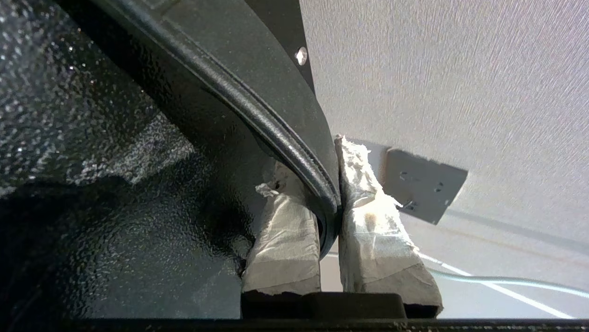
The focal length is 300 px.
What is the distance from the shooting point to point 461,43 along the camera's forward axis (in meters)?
0.208

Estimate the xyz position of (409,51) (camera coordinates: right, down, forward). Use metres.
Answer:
(0.090, -0.090, 0.231)

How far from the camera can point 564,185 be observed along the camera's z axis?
290 mm

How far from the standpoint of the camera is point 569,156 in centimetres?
25.6

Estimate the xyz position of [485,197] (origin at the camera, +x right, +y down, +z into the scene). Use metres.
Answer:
(0.236, 0.038, 0.361)

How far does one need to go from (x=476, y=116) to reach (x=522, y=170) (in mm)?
91

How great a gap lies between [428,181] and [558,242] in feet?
0.621

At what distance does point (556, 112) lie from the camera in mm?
224

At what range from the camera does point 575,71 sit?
0.194 m

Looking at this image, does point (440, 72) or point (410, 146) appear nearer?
point (440, 72)

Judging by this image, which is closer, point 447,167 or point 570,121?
point 570,121

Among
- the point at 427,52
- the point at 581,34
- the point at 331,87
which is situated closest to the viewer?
the point at 581,34

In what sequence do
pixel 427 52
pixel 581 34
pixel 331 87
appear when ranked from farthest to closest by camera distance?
1. pixel 331 87
2. pixel 427 52
3. pixel 581 34

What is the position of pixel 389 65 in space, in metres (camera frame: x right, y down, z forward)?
(0.080, -0.084, 0.249)

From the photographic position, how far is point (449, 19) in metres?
0.197

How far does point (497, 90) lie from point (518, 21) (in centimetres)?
6.0

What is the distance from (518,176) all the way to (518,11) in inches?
7.55

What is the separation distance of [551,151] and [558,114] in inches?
1.96

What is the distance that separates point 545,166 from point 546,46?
0.142 m

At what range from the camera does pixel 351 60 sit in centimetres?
26.1

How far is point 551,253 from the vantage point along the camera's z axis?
40.3 centimetres

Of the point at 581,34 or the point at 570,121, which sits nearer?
the point at 581,34

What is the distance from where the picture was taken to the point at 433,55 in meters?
0.225
